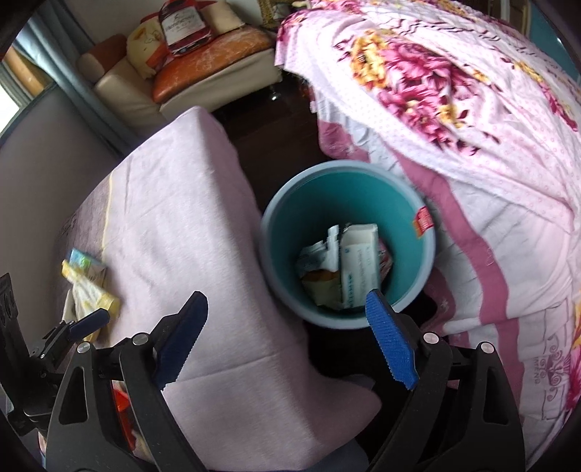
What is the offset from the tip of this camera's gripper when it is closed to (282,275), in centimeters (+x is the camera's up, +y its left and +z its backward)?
(-2.2, 0.7, -18.1)

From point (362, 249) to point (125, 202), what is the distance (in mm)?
441

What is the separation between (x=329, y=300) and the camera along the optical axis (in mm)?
379

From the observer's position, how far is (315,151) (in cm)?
96.0

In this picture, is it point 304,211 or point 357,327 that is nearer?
point 357,327

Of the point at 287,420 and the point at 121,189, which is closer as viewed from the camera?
the point at 287,420

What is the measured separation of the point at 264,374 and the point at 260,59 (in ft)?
3.884

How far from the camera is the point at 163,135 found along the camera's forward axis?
0.392m

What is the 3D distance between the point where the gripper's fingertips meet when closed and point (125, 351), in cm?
9.4

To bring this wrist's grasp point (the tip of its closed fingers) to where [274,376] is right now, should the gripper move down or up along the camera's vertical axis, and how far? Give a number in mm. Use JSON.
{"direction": "down", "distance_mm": 99}

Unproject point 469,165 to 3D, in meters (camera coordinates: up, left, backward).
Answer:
(0.079, -0.210, -0.183)

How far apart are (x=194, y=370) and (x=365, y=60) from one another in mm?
502

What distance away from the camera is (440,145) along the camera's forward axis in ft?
0.688

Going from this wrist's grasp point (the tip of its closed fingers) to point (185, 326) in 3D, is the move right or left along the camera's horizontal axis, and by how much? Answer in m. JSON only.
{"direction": "left", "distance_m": 0.046}

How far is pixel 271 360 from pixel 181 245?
0.582ft

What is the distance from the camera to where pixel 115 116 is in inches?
29.10

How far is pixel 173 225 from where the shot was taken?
0.282 metres

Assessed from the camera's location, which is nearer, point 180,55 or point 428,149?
point 428,149

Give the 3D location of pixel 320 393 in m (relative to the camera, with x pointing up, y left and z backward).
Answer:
(-0.198, -0.042, -0.225)

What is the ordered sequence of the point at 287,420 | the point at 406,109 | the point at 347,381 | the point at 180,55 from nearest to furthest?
the point at 287,420, the point at 406,109, the point at 347,381, the point at 180,55

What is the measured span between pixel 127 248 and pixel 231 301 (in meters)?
0.215

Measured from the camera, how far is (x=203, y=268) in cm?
24.5

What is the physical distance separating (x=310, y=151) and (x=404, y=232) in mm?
746

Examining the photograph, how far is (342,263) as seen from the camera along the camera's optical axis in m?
0.354

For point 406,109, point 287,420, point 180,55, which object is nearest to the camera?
point 287,420

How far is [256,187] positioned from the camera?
0.978 metres

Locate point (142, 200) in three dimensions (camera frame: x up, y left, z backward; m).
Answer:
(0.058, 0.248, -0.324)
